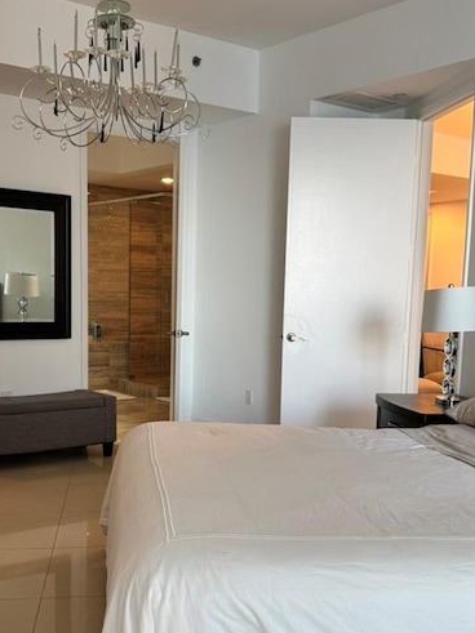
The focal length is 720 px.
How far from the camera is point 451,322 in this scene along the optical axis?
3.83 m

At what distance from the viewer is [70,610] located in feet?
8.84

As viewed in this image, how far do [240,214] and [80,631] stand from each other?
152 inches

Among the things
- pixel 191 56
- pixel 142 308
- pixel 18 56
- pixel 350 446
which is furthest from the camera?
pixel 142 308

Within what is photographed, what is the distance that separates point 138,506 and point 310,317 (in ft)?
10.6

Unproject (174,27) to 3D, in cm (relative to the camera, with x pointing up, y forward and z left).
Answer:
(198, 519, 44)

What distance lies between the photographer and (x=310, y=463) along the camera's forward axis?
2.49 metres

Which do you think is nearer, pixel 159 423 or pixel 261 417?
pixel 159 423

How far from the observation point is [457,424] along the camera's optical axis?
3.38 metres

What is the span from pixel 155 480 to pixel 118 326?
6.57m

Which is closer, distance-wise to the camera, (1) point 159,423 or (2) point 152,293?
(1) point 159,423

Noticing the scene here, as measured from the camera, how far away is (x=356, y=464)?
2.48 m

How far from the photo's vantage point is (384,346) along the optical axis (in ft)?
16.6

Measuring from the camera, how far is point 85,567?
122 inches

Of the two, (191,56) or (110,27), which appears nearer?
(110,27)

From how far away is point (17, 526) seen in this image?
3645mm

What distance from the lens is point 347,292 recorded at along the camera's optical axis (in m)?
5.04

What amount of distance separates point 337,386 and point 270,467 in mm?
2726

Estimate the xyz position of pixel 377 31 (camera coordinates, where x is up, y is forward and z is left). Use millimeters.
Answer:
(1811, 4891, -889)

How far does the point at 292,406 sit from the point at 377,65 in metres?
2.30

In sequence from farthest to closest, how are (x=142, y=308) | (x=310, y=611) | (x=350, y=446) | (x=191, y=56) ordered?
1. (x=142, y=308)
2. (x=191, y=56)
3. (x=350, y=446)
4. (x=310, y=611)

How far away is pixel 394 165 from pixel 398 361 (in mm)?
1315

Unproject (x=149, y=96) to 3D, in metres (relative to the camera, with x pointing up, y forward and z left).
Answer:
(0.90, 3.08, 0.37)
